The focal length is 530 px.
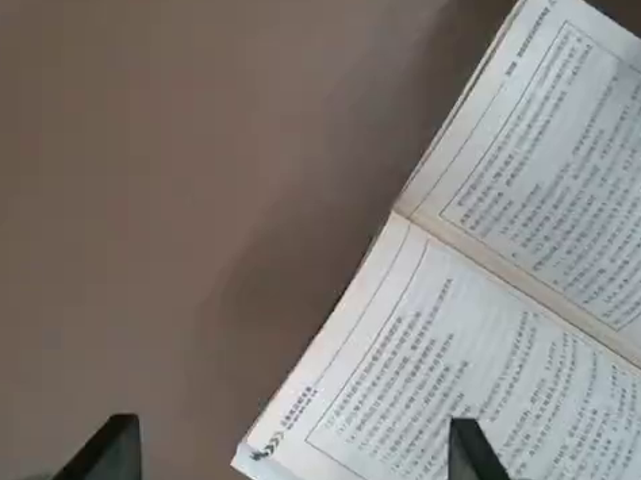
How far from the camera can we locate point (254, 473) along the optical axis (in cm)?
27.5

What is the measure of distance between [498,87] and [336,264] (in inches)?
5.24

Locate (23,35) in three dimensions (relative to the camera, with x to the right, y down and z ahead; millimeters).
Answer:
(-163, -112, 290)

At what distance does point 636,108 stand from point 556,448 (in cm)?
19.3

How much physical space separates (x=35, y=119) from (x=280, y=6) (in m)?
0.149

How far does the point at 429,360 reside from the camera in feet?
0.832

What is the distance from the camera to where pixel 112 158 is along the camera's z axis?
28.7 cm

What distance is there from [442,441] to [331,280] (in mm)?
100

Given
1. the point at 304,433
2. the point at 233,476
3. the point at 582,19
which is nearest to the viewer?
the point at 304,433

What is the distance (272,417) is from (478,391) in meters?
0.102

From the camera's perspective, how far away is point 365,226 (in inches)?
11.59

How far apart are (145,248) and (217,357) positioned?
71 mm

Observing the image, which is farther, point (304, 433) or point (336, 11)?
point (336, 11)

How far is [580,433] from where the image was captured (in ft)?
0.853

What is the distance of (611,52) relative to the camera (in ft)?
0.975

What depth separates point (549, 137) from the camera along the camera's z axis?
28.9 cm

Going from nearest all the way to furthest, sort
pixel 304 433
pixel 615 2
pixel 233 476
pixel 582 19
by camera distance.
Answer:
1. pixel 304 433
2. pixel 233 476
3. pixel 582 19
4. pixel 615 2

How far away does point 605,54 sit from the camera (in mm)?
297

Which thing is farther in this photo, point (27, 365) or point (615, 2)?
point (615, 2)

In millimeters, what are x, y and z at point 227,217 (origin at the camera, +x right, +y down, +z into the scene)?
(-51, -13, 289)

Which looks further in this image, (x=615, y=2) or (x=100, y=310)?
(x=615, y=2)

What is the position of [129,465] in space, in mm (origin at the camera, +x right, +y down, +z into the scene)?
(-49, 58, 133)

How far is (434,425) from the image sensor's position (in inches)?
9.97
